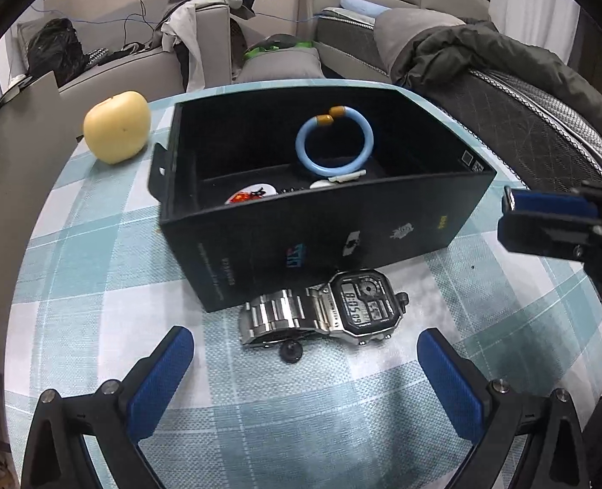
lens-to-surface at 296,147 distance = 192 millimetres.
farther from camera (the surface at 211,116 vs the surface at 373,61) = The surface at 373,61.
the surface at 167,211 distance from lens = 84 millimetres.
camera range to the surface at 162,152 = 130 millimetres.
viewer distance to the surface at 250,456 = 90 millimetres.
